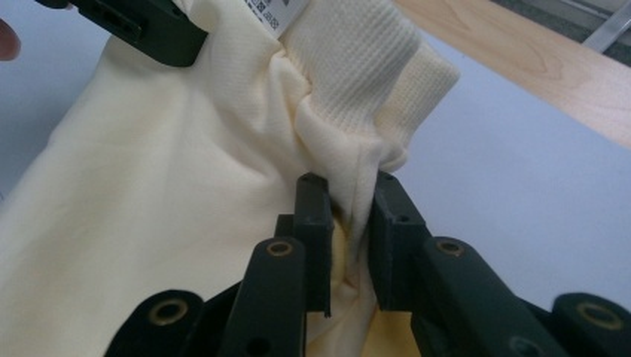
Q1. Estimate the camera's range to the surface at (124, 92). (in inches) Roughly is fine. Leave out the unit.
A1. 5

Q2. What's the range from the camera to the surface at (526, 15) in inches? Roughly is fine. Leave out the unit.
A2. 45

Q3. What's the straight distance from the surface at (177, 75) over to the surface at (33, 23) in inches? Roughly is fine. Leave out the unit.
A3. 11

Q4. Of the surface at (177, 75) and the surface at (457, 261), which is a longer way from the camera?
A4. surface at (177, 75)

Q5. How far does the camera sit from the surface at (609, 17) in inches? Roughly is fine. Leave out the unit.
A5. 44

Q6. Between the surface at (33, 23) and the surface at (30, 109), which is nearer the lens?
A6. surface at (30, 109)

